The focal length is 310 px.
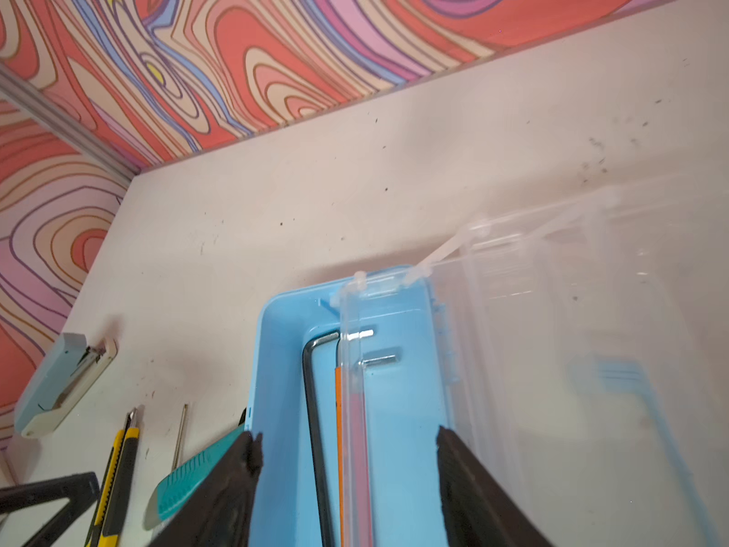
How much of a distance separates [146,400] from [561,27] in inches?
26.83

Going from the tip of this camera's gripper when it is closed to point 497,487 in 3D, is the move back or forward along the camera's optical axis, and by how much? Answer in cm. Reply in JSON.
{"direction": "back", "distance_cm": 2.3}

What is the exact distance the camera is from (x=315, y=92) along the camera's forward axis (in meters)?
0.493

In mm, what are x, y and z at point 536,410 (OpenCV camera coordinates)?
(125, 94, 235)

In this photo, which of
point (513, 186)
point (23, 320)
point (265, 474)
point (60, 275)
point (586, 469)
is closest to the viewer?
point (586, 469)

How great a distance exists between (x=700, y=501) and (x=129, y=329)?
613 millimetres

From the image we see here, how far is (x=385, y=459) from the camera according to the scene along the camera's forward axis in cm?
25.6

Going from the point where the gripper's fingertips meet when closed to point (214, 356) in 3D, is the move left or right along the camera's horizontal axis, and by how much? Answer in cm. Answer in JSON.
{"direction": "left", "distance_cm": 17.7}

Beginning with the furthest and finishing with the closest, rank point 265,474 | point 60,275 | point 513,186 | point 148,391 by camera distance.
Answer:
1. point 60,275
2. point 148,391
3. point 513,186
4. point 265,474

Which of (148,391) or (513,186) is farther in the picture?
(148,391)

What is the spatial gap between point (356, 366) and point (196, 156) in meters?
0.562

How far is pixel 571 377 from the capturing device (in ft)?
0.777

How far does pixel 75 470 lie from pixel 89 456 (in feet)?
0.093

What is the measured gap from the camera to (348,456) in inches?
10.04

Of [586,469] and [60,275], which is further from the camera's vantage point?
[60,275]

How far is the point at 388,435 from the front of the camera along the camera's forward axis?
0.262 meters

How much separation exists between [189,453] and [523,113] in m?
0.506

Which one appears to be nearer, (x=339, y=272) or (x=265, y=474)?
(x=265, y=474)

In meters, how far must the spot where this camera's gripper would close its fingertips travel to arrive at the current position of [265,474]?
0.186

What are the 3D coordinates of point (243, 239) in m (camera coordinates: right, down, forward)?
(-0.178, -0.045, 0.432)

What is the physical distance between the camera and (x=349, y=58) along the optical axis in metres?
0.446

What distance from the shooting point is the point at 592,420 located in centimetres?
22.3

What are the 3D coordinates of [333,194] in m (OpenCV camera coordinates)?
(-0.043, -0.098, 0.404)

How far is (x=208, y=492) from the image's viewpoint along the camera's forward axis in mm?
67

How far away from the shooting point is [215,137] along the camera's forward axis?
590 mm

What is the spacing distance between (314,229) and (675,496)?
14.22 inches

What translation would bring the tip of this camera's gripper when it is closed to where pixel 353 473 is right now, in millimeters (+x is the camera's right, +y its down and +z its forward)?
(-2, 104, 157)
